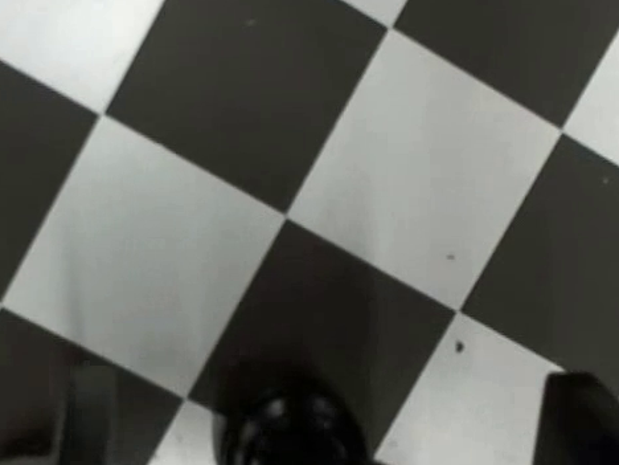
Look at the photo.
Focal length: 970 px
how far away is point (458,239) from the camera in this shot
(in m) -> 0.20 m
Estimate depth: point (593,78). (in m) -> 0.20 m
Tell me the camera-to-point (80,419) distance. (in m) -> 0.13 m
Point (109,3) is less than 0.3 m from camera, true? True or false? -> true
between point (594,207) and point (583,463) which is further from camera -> point (594,207)
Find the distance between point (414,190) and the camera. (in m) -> 0.19 m
